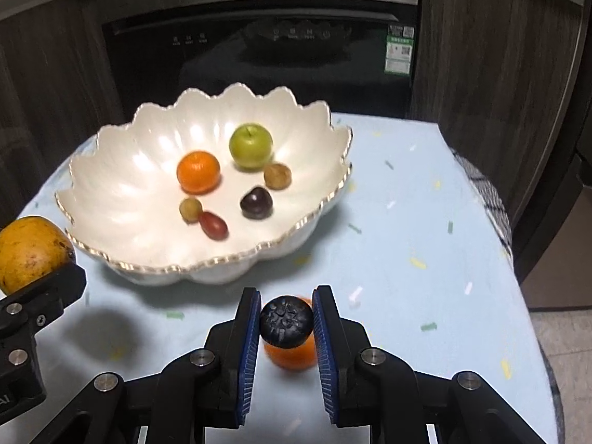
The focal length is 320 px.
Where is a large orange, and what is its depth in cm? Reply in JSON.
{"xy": [198, 169], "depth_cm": 30.9}
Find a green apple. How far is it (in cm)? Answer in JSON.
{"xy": [250, 143], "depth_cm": 32.5}
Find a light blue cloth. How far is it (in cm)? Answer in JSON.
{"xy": [411, 258], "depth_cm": 25.7}
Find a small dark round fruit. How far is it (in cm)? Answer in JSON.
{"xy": [285, 317], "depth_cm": 11.3}
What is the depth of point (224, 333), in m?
0.090
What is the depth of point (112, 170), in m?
0.321
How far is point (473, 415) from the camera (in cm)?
4.8
